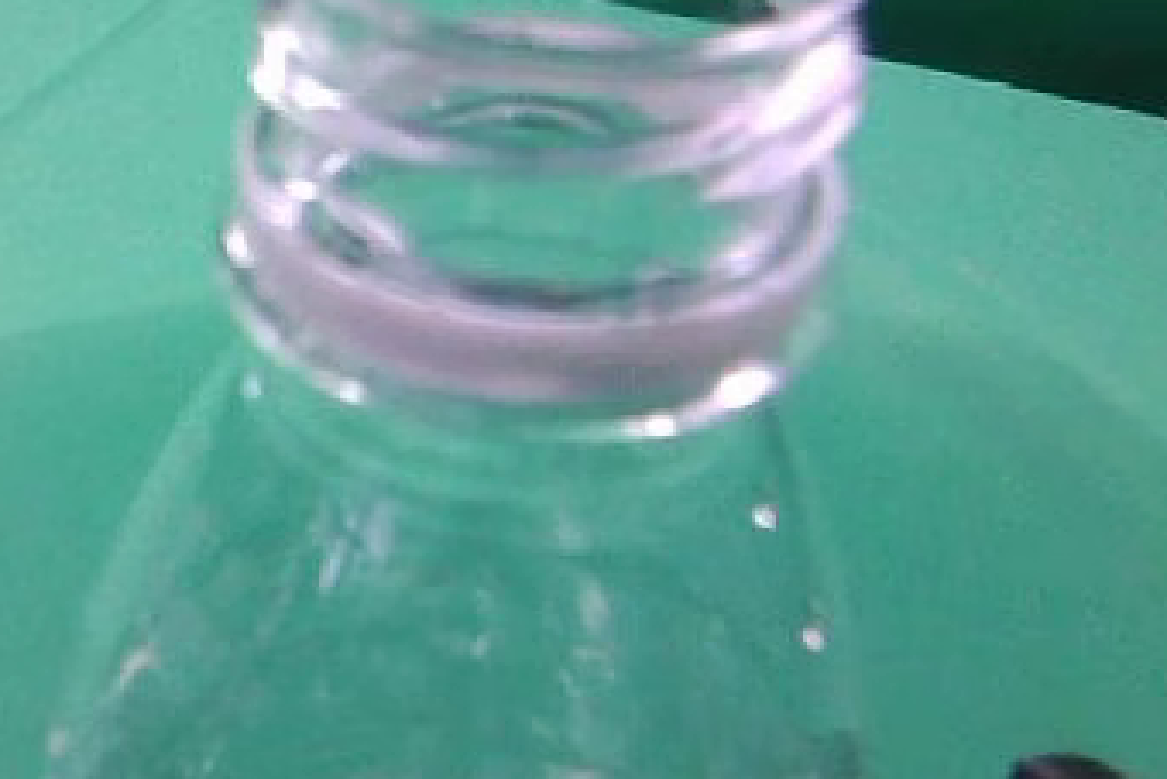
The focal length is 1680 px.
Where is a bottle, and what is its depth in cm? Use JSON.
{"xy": [533, 458], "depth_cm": 32.8}
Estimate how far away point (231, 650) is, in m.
0.286
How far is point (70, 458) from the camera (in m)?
0.324
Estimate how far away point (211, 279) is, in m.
0.373
